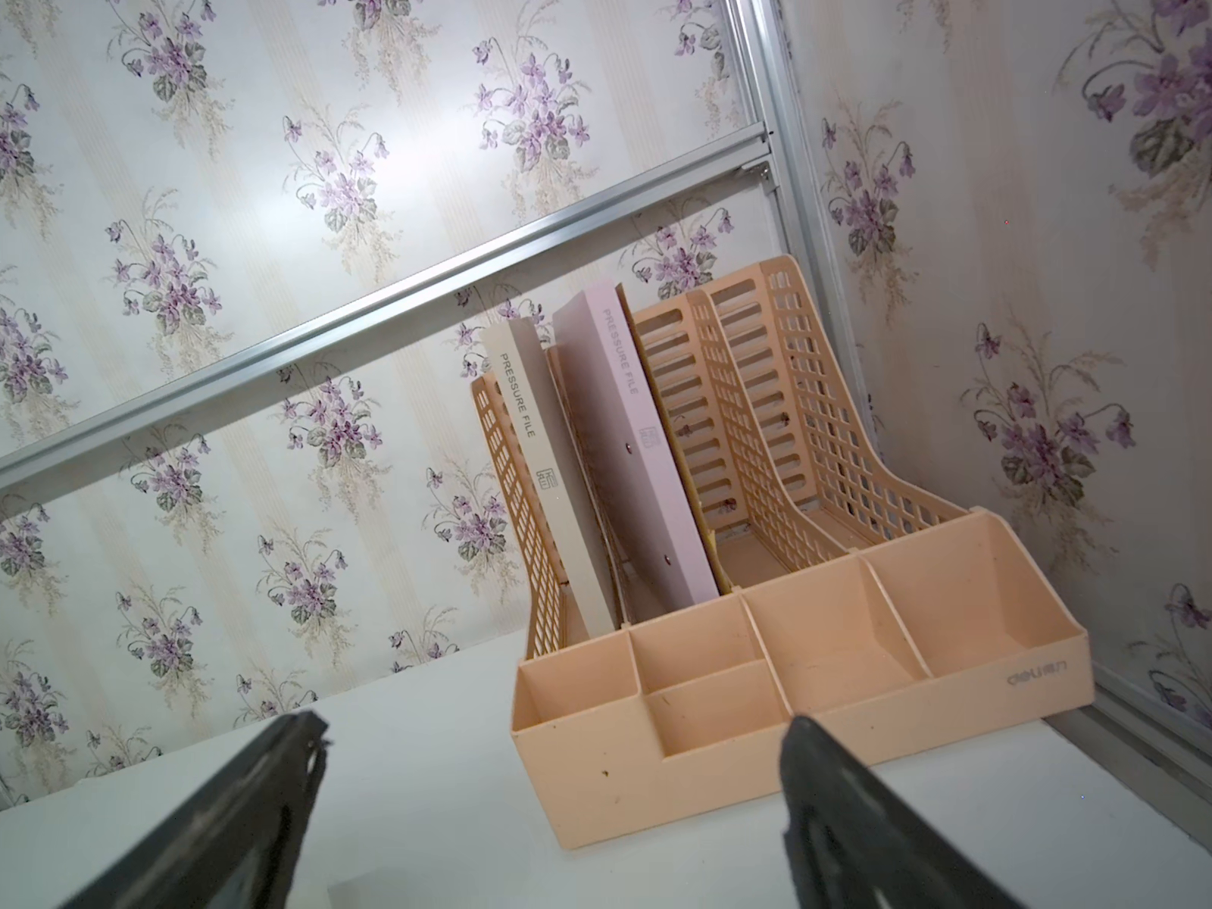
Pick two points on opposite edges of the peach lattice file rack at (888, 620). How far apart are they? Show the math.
Actual size: about 32.5 cm
Opposite edges: (518, 751), (1059, 599)
Size in the image = sqrt((1059 - 518)^2 + (751 - 599)^2) = 562 px
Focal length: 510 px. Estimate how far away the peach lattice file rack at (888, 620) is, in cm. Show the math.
Distance from the camera = focal length * actual size / size in the image = 510 * 32.5 / 562 = 29.5 cm
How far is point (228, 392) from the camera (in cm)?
60.7
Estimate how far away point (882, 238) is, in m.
0.440
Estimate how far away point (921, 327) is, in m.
0.429
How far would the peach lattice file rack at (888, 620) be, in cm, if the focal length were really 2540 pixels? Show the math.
Distance from the camera = focal length * actual size / size in the image = 2540 * 32.5 / 562 = 146.9 cm
